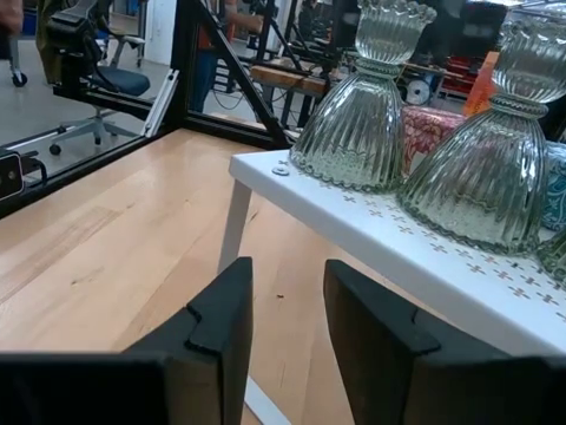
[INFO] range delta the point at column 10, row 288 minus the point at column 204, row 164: -32.6 cm
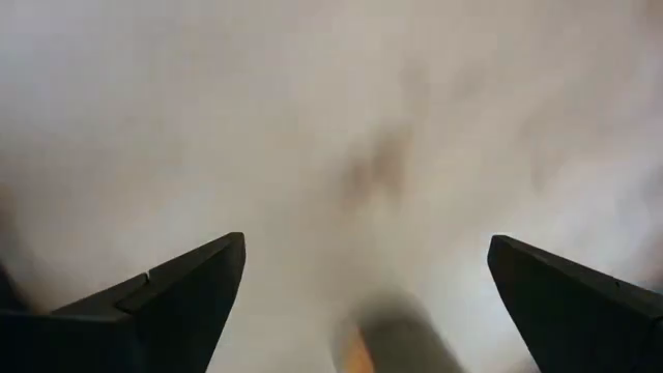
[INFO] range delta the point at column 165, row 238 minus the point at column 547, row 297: 11.6 cm
